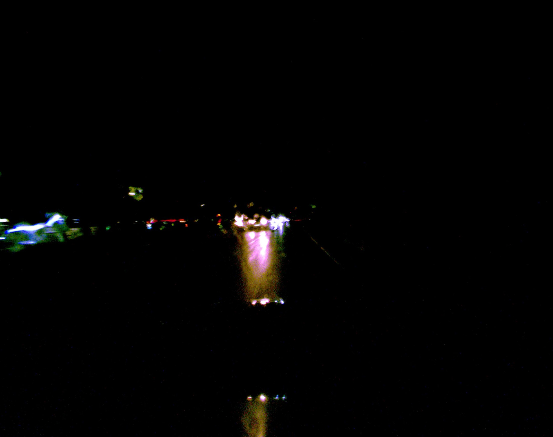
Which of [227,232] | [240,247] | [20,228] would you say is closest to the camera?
[240,247]

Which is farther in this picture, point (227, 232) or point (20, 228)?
point (20, 228)

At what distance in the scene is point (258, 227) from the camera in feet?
87.3

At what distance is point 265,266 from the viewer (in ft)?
22.3

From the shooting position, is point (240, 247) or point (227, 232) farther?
point (227, 232)

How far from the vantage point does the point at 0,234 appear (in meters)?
40.2

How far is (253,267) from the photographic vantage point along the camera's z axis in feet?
22.2

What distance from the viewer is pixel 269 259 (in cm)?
782

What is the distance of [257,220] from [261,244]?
1495 cm

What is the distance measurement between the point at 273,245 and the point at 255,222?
15732 mm

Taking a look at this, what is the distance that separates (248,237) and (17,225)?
226 ft

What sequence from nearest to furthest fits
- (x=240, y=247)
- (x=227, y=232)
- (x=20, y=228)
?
(x=240, y=247) → (x=227, y=232) → (x=20, y=228)

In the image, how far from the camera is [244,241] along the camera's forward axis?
13.1 m

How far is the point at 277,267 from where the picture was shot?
6.79 m

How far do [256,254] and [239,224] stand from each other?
105 feet

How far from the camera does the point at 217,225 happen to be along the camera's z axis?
72.2 ft

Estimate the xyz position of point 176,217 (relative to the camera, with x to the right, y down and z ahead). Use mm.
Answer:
(-27542, -317, 60020)

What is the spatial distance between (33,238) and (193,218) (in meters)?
48.0

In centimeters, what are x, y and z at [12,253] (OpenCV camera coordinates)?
(-3369, 443, 2819)

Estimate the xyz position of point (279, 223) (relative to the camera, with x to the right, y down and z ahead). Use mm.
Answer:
(530, 1215, 50237)

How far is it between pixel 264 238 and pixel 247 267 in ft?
27.0

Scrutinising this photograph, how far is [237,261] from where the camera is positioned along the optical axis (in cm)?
764
